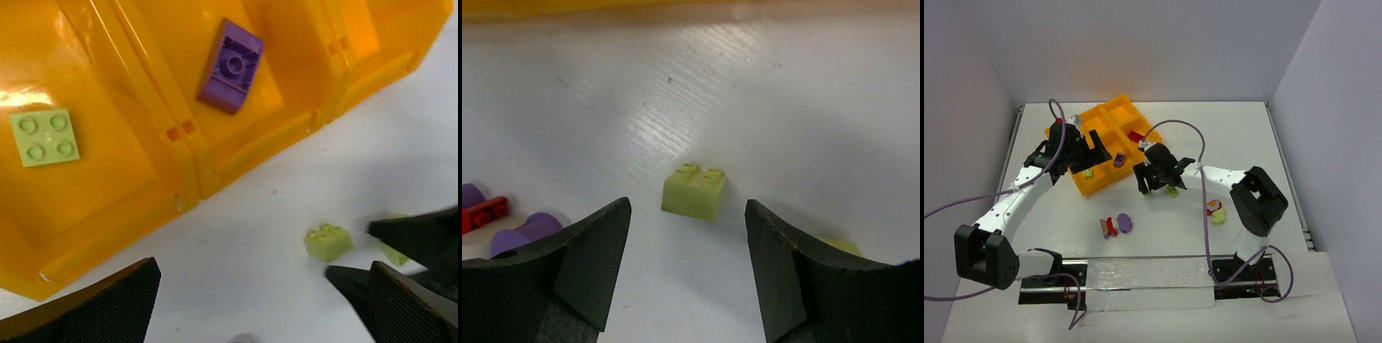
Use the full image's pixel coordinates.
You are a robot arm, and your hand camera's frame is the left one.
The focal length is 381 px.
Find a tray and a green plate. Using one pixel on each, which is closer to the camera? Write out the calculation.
Tray: pixel (376, 24), depth ≈ 34.8 cm
Green plate: pixel (45, 138), depth ≈ 22.6 cm
Depths: 22.6 < 34.8
Closer to the camera: green plate
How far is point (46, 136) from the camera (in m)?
0.226
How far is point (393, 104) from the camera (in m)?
0.384
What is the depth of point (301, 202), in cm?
35.1
